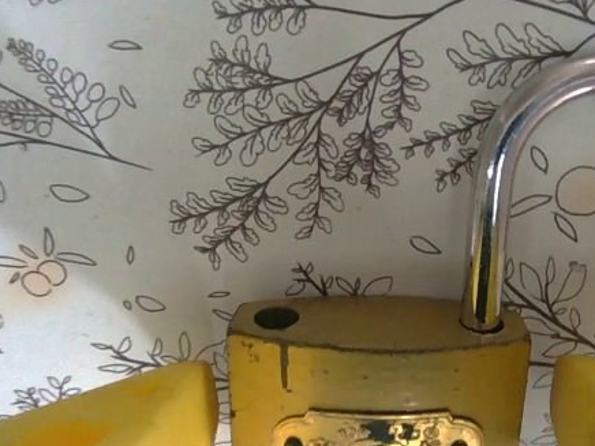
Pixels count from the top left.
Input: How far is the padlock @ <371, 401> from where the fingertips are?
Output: 1.4 cm
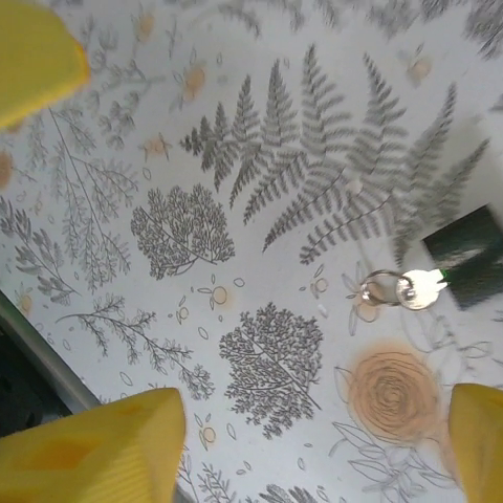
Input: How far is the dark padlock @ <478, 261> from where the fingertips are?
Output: 8.8 cm
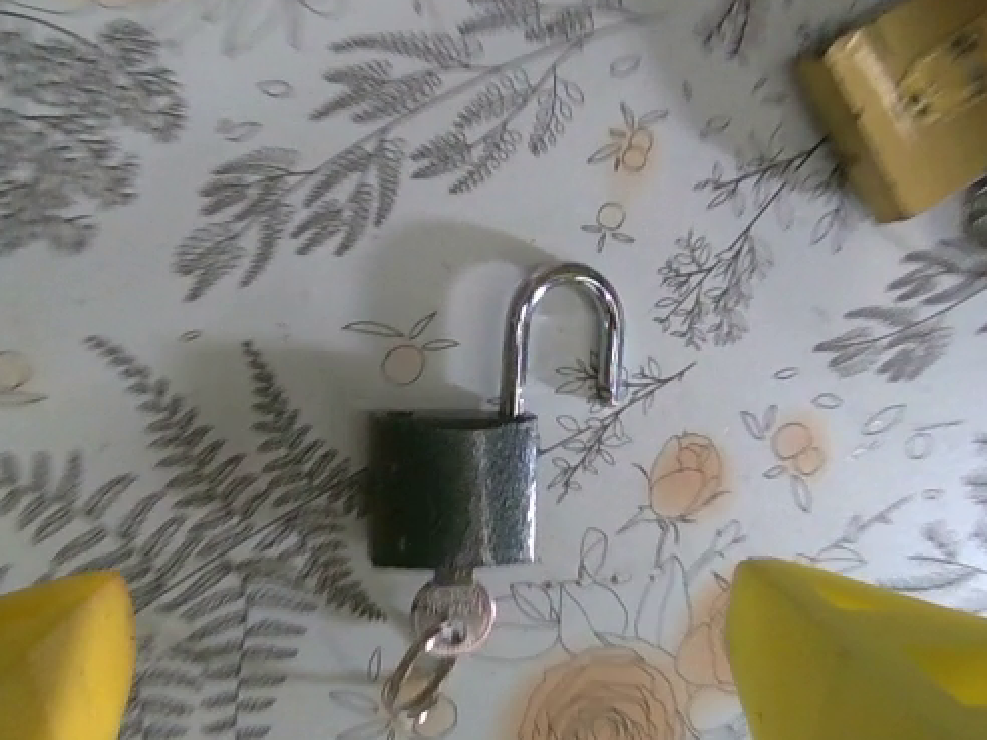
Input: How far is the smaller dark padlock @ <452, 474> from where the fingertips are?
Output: 5.0 cm
